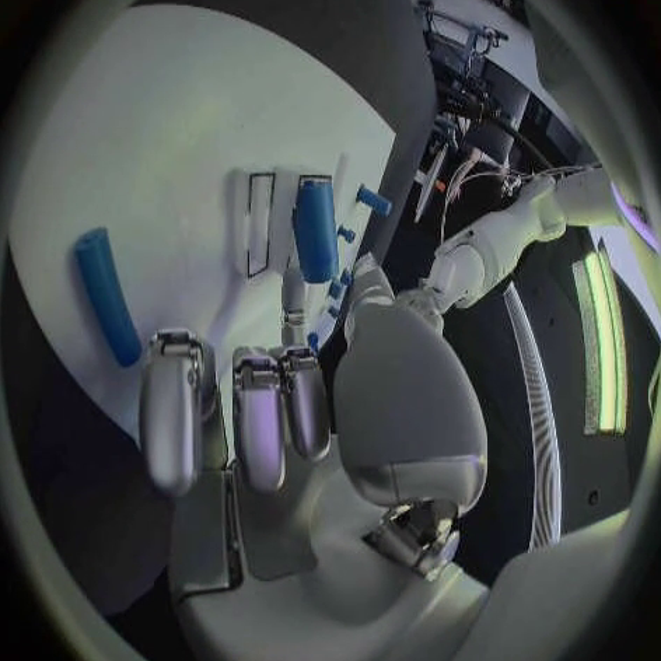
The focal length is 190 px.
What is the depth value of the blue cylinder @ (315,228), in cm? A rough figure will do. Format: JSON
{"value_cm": 12}
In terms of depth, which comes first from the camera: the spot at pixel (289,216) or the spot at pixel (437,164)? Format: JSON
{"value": "spot at pixel (289,216)"}
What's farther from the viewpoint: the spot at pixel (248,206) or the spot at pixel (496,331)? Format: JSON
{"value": "spot at pixel (496,331)"}
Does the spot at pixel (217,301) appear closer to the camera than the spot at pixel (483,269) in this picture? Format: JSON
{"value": true}
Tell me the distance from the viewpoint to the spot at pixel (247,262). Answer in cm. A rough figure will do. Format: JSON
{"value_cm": 12}
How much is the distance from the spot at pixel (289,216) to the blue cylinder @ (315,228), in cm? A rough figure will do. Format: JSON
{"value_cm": 2}
